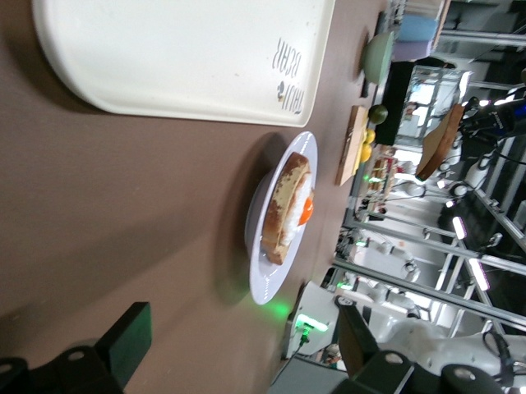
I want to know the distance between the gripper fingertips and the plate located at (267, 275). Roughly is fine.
241 millimetres
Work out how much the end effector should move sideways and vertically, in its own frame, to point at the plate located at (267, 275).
12 millimetres to the right and 53 millimetres down
